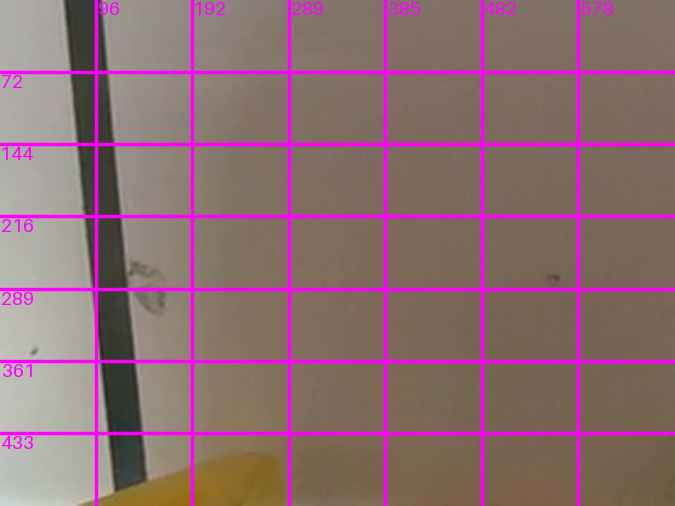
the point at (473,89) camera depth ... 9 cm
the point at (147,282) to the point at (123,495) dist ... 2 cm
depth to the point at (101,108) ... 10 cm
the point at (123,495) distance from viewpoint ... 9 cm
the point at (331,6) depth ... 9 cm
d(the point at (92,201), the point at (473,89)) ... 4 cm
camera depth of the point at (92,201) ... 10 cm
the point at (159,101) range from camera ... 10 cm
